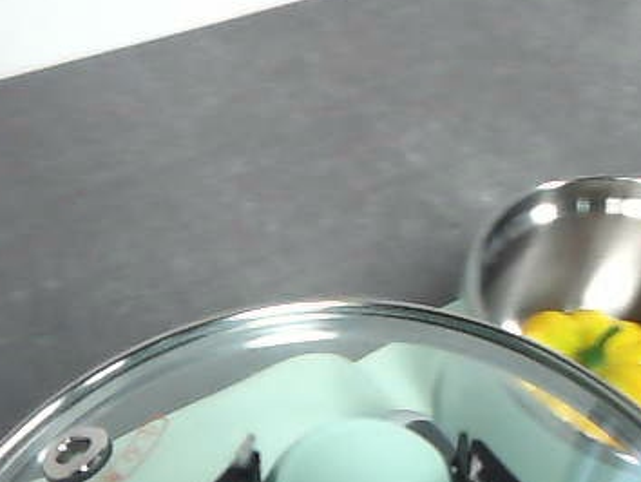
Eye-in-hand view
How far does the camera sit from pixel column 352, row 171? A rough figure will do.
Around 58 cm.
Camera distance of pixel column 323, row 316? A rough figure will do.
I'd estimate 19 cm.
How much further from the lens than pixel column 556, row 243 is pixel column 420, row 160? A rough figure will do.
Just about 22 cm.
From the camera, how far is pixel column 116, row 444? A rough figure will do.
That's 17 cm.
